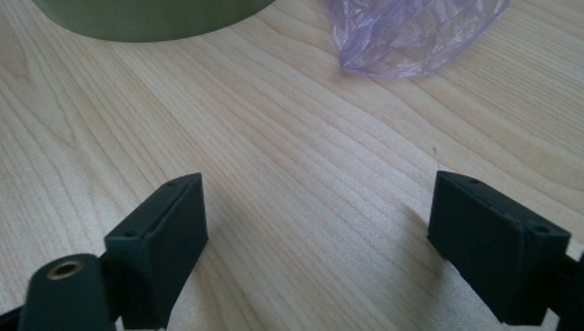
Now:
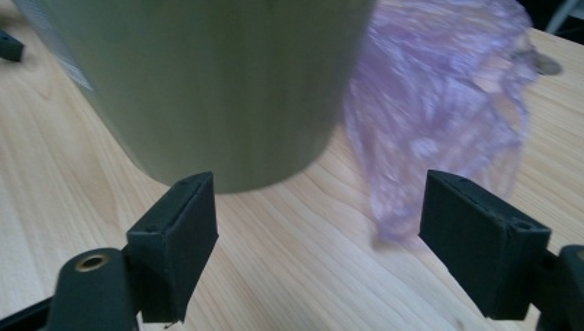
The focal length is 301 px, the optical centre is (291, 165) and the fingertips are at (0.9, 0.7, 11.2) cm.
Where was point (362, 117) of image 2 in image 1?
out of view
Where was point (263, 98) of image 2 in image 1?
out of view
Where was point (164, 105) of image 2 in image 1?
out of view
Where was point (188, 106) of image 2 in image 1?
out of view
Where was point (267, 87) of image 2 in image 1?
out of view
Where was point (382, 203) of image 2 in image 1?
[345, 30]
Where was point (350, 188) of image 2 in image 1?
[311, 27]
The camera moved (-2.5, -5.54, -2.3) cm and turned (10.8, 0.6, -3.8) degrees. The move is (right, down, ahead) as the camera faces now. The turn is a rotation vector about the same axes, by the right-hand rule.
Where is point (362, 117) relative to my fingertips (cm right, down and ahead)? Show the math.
In image 1: out of view, so can't triangulate
Depth ≈ 23.7 cm
Right of the camera = (x − centre x) × depth / focal length = (362 − 291) × 23.7 / 301 = 5.6 cm
Down from the camera = (y − centre y) × depth / focal length = (117 − 165) × 23.7 / 301 = -3.8 cm
Offset = (right, down, depth) − fingertips = (5.6, -3.8, 23.7) − (0.9, 0.7, 11.2) = (4.7, -4.5, 12.5) cm
If I closed now, would that point be between the fingertips? no
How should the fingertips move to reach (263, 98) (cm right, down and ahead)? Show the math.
In image 1: out of view, so can't triangulate
Depth ≈ 13.4 cm
Right of the camera = (x − centre x) × depth / focal length = (263 − 291) × 13.4 / 301 = -1.2 cm
Down from the camera = (y − centre y) × depth / focal length = (98 − 165) × 13.4 / 301 = -3.0 cm
Offset = (right, down, depth) − fingertips = (-1.2, -3.0, 13.4) − (0.9, 0.7, 11.2) = (-2.1, -3.7, 2.2) cm
If I closed now, would that point be between the fingertips? no
